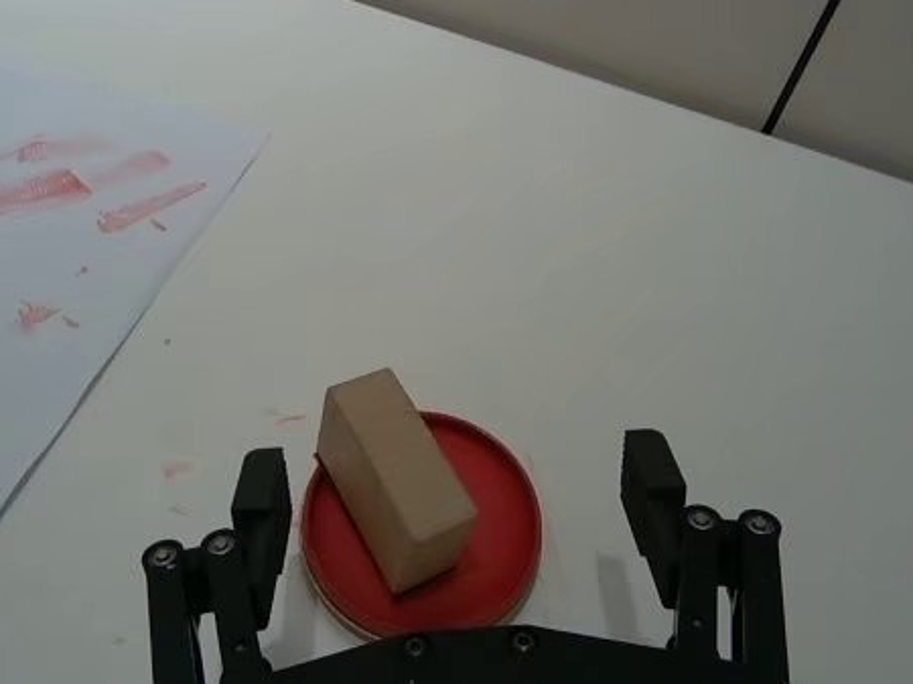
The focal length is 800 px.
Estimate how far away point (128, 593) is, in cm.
20.3
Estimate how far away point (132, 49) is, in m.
0.355
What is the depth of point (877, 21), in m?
0.360
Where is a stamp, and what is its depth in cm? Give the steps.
Pixel: (392, 477)
Edges: (342, 383), (445, 572)
Size in the image = sqrt((445 - 342)**2 + (572 - 383)**2) = 215 px
Real size ~ 5.5 cm
Depth = focal length * real size / size in the image = 800 * 5.5 / 215 = 20.5 cm
